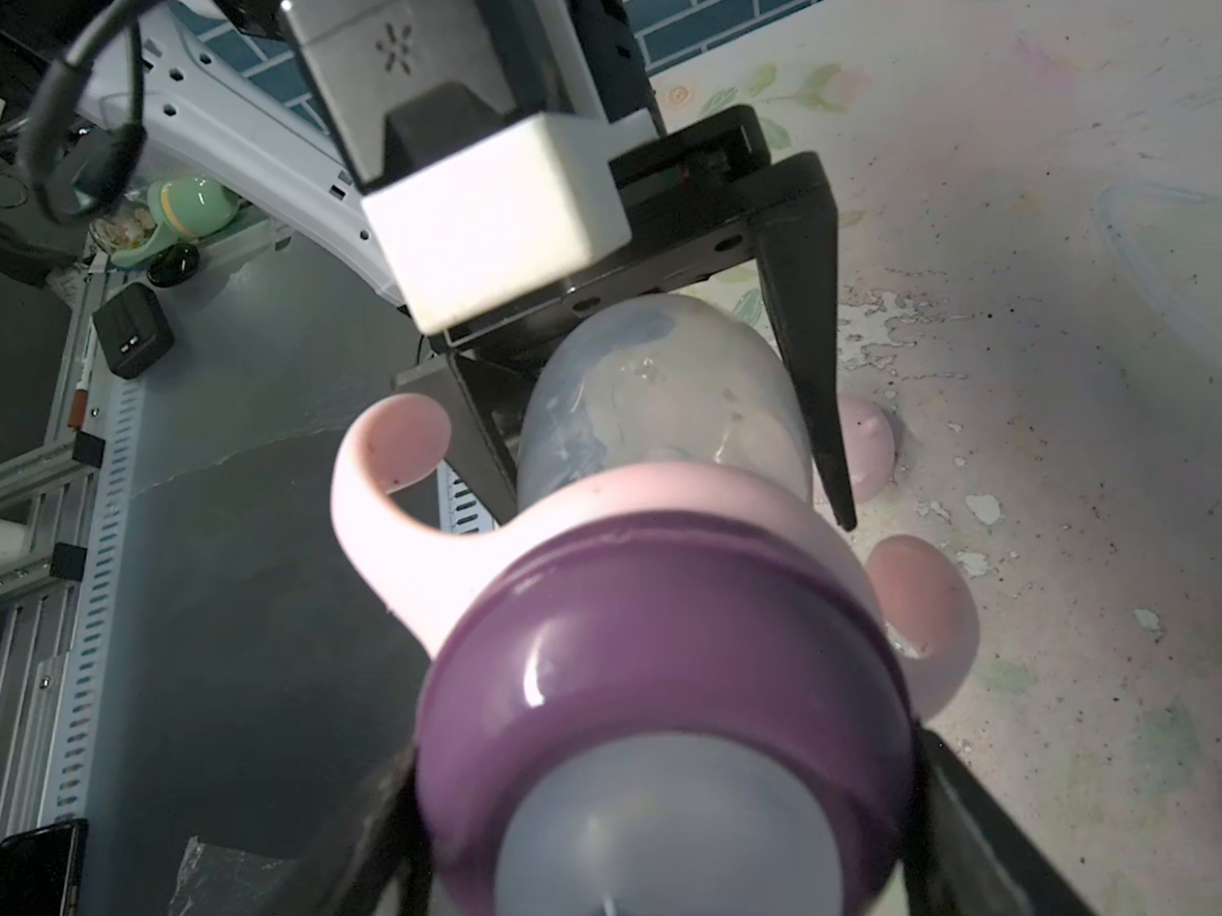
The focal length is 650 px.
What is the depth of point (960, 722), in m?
0.39
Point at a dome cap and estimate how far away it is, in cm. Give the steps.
Pixel: (869, 443)
Edge pixels: (865, 398), (878, 493)
Span in the image = sqrt((878 - 865)**2 + (493 - 398)**2) = 96 px
Real span ~ 6.0 cm
Distance from the camera = focal length * real span / span in the image = 650 * 6.0 / 96 = 40.6 cm
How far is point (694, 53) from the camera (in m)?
0.71
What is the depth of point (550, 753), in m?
0.07
